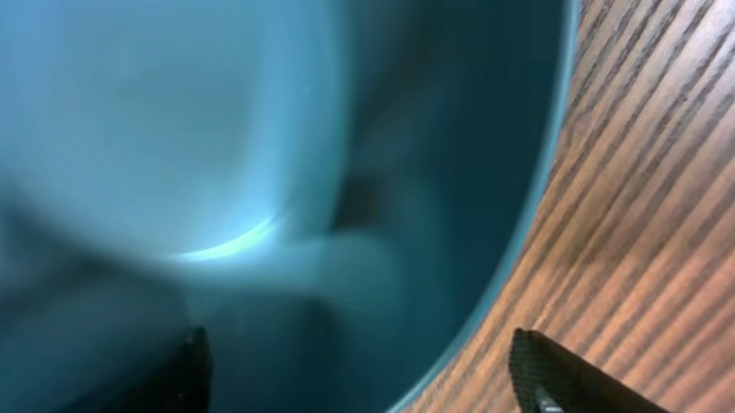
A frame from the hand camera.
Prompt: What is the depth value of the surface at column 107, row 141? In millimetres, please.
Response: 117 millimetres

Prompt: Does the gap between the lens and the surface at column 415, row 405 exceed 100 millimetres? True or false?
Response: true

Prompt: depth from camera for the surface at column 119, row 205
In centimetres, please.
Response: 12.4 centimetres

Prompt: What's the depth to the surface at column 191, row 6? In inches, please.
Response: 4.0 inches

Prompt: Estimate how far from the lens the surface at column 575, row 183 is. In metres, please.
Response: 0.104 metres

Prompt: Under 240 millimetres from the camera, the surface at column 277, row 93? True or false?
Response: true

